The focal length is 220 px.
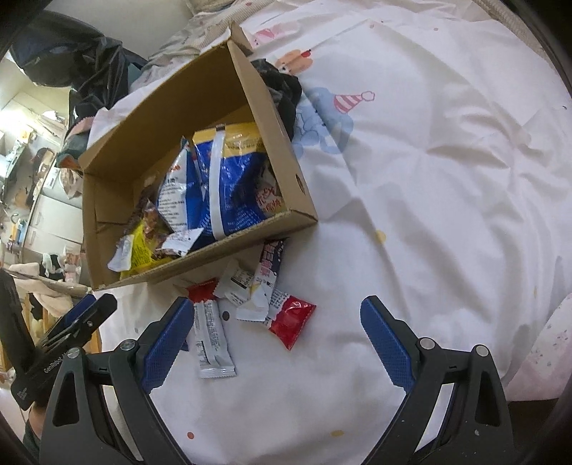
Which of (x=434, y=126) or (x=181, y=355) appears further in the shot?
(x=181, y=355)

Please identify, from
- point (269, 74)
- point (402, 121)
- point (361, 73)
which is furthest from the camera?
point (269, 74)

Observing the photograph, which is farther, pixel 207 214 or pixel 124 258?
pixel 124 258

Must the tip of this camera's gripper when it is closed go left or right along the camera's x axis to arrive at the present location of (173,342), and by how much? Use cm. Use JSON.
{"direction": "left", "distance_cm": 4.7}

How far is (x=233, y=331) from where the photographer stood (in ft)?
0.674

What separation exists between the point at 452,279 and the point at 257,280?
16.1 centimetres

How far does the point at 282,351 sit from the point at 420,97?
0.298m

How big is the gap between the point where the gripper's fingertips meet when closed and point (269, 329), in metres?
0.065

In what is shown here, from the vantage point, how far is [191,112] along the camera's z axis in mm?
226

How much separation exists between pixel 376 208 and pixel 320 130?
120mm

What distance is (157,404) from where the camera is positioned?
218 millimetres

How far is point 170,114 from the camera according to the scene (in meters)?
0.214

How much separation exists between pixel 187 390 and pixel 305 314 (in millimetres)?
184

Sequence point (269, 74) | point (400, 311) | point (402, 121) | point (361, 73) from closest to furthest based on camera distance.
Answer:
point (400, 311), point (402, 121), point (361, 73), point (269, 74)

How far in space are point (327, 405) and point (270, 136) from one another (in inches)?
8.47

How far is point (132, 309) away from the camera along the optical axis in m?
0.293

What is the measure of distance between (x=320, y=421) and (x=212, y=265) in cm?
19.5

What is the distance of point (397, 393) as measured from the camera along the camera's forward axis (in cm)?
12.1

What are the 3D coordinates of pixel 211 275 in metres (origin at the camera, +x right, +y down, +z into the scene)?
(-0.073, 0.042, 0.235)

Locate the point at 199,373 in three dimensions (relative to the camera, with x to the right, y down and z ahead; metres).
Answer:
(-0.089, 0.156, 0.206)

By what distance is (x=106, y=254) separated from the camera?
0.244 metres

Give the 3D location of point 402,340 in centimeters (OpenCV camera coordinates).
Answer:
(4.8, 4.0, 6.8)

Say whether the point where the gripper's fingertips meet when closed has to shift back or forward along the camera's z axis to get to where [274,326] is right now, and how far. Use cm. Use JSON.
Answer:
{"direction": "forward", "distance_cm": 4.7}

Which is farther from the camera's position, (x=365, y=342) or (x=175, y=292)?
(x=175, y=292)

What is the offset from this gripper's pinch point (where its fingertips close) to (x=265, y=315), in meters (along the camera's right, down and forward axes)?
(-0.010, 0.023, 0.032)

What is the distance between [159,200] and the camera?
20.1 centimetres

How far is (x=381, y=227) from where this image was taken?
16.6 cm
